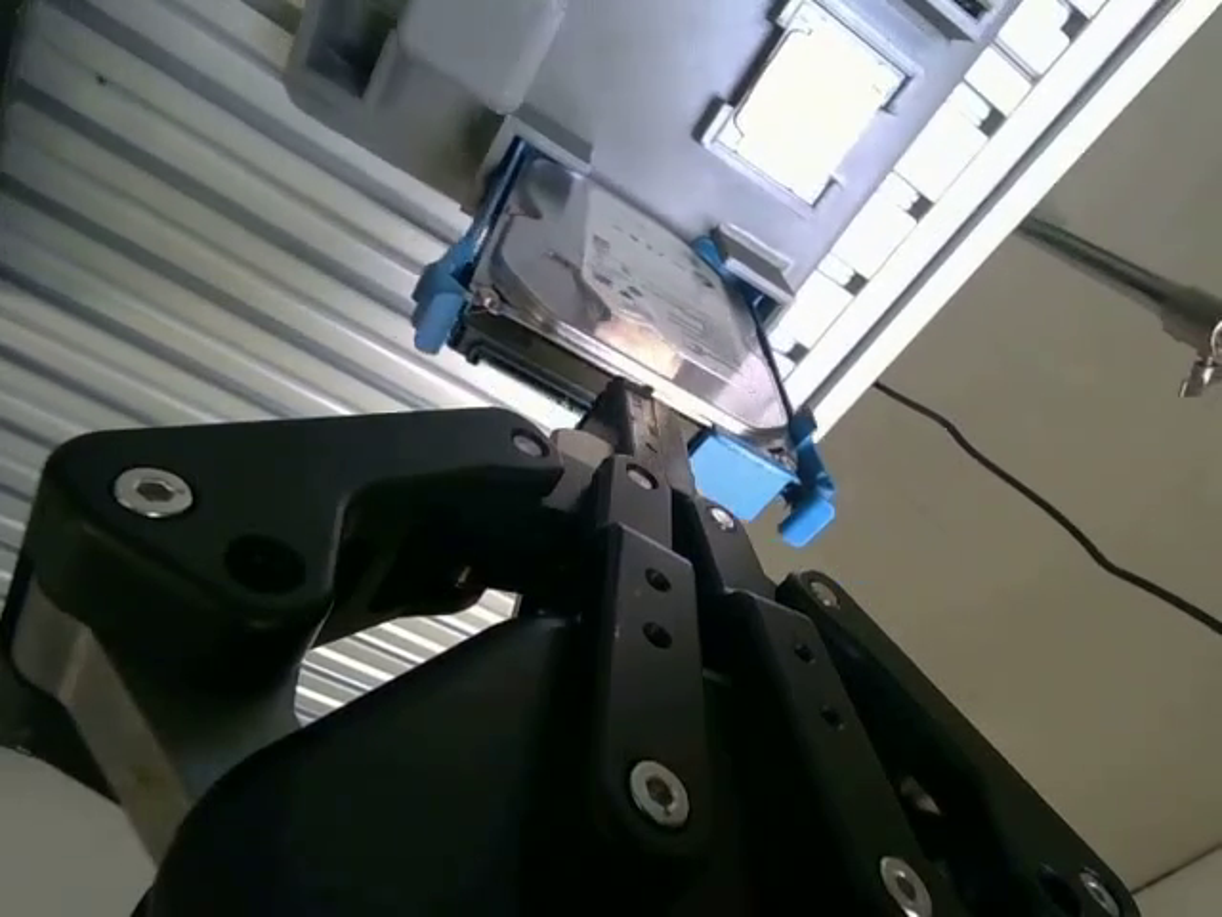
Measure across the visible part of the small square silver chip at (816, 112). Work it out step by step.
Actual size ≈ 4.4 cm
Edge pixels: (760, 74), (858, 140)
Size in pixels = √((858 − 760)² + (140 − 74)²) = 118 px
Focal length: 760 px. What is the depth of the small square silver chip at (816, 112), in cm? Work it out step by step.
Depth = focal length × actual size / size in pixels = 760 × 4.4 / 118 = 28.3 cm
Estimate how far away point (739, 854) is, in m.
0.07
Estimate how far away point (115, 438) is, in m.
0.07
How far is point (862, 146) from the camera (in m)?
0.29
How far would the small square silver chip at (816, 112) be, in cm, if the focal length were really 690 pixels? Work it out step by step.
Depth = focal length × actual size / size in pixels = 690 × 4.4 / 118 = 25.7 cm
